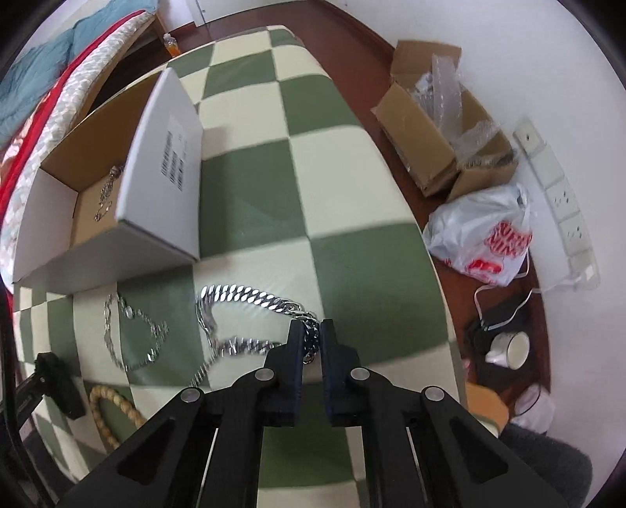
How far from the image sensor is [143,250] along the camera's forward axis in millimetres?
105

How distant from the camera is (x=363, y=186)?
0.485ft

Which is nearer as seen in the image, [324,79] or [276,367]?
[276,367]

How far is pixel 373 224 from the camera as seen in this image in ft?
0.466

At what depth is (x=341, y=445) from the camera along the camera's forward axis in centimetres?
11.5

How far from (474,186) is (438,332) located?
1.673 ft

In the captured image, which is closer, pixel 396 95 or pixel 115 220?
pixel 115 220

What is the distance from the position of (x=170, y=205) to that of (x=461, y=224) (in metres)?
0.561

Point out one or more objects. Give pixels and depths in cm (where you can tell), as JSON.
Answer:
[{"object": "cup", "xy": [509, 348], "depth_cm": 41.4}, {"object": "white plastic bag", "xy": [485, 235], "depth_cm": 42.7}, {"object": "beige beaded bracelet", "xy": [114, 406]}, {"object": "power strip", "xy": [560, 195]}, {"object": "thin silver chain", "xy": [133, 332]}, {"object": "open white box", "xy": [157, 195], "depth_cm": 9.8}]

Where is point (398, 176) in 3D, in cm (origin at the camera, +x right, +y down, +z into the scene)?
(25.6, -26.1, 63.7)

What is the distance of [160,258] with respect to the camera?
0.121 m

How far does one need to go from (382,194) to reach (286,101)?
4.55 inches

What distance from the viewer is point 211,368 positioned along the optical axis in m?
0.129

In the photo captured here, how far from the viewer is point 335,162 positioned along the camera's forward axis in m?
0.152

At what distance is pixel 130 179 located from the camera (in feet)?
0.252

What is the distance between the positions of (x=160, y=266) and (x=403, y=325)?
0.506ft

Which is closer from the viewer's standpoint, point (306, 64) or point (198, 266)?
point (198, 266)

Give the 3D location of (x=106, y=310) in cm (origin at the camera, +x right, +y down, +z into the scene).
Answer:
(-16.4, 3.6, 14.0)
